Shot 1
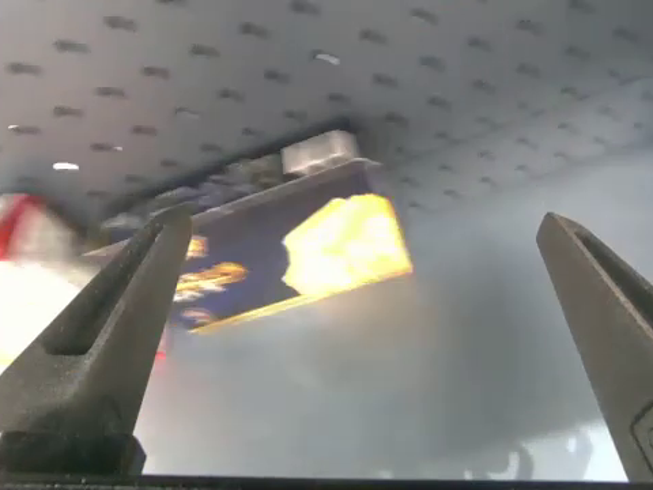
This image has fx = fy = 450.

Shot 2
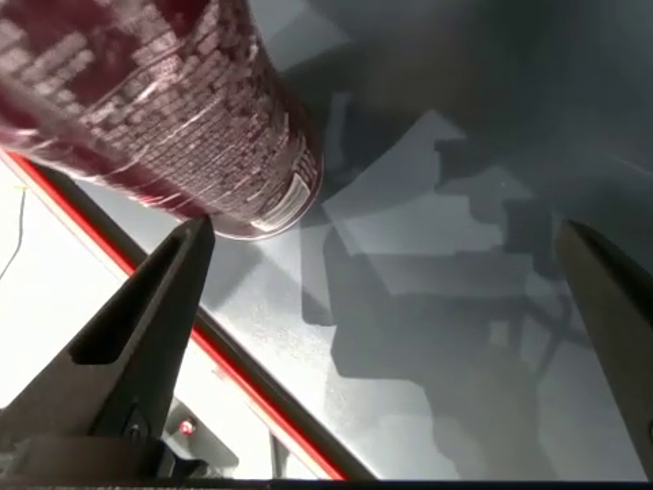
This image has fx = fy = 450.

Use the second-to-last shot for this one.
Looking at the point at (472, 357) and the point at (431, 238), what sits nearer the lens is the point at (472, 357).
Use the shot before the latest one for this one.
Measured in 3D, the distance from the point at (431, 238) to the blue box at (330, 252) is 8.1 centimeters.
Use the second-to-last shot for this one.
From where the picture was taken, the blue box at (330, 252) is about 27.6 centimeters away.
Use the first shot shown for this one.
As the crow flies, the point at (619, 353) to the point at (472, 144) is 21.5 centimeters.
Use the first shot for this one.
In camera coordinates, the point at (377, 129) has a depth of 26.0 centimeters.
